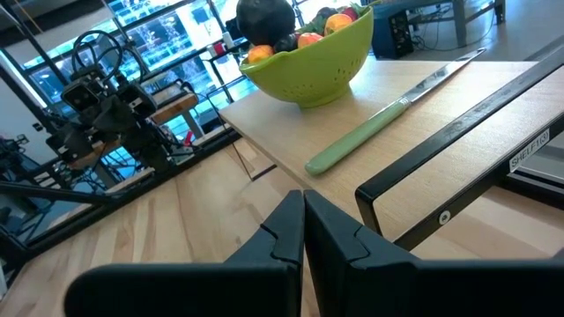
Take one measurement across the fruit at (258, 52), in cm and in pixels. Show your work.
True span ~ 2.5 cm
Endpoints: (247, 57), (271, 48)
Apparent span = sqrt((271 - 247)**2 + (57 - 48)**2) = 26 px
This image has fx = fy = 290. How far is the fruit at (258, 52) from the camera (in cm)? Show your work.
Distance from the camera = focal length * true span / apparent span = 290 * 2.5 / 26 = 27.9 cm
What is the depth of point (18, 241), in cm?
63.0
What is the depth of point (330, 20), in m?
0.278
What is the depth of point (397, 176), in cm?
12.2
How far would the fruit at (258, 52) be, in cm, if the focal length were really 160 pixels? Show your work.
Distance from the camera = focal length * true span / apparent span = 160 * 2.5 / 26 = 15.4 cm
